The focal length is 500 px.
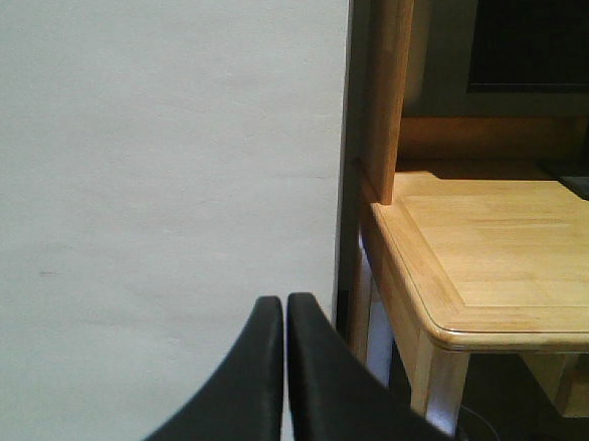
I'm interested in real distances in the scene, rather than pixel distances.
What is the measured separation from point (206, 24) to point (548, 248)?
517mm

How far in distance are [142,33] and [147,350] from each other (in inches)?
20.61

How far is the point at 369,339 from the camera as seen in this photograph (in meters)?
0.889

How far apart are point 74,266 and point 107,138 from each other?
228 millimetres

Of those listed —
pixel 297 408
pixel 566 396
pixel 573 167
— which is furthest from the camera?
pixel 573 167

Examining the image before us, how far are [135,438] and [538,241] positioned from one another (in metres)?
0.789

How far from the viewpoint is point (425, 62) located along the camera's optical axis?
36.41 inches

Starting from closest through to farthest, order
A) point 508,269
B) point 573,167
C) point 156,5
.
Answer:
1. point 508,269
2. point 156,5
3. point 573,167

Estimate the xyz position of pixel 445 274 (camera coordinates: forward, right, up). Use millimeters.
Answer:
(568, 170, -61)

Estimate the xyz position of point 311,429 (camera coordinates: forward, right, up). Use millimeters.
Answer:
(70, 2, -29)

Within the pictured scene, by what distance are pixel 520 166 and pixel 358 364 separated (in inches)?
36.65

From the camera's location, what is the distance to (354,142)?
89.8 cm

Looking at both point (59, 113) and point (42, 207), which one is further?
point (42, 207)

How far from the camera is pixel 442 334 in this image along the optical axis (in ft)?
1.582

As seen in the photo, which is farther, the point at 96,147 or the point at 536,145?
the point at 536,145

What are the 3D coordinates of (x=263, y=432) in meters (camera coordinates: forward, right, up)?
(0.066, -0.004, -0.028)

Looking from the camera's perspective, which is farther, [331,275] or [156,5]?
[331,275]

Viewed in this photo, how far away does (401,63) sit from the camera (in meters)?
0.668

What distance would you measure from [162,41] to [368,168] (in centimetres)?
38.2

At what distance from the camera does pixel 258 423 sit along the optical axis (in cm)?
6.8

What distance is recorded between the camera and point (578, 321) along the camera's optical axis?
1.629ft

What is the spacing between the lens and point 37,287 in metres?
0.811

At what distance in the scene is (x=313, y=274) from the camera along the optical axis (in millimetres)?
808
